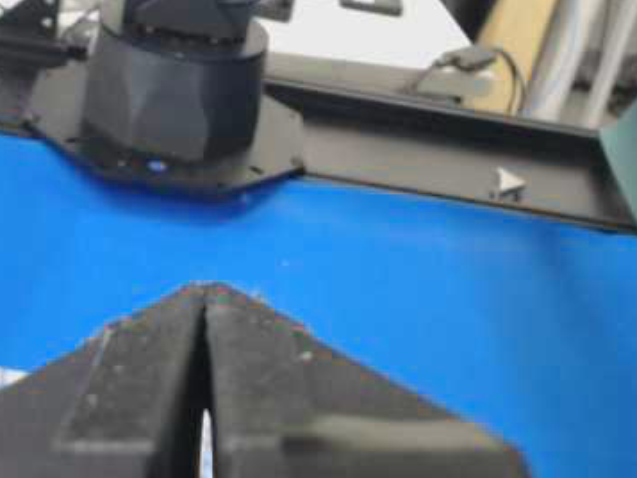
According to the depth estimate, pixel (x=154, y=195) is 30.5 in from the camera.
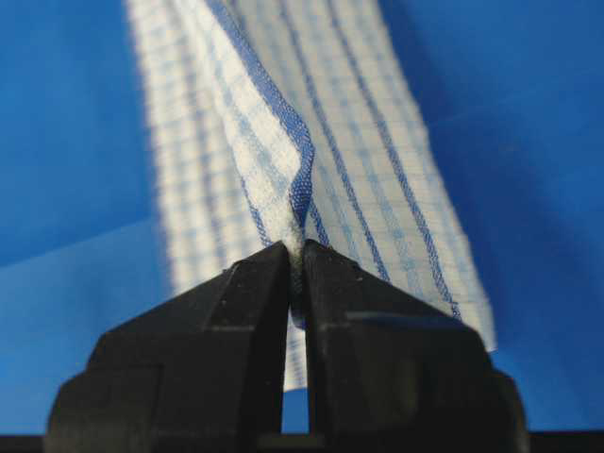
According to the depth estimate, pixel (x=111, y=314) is 10.9 in from the camera.
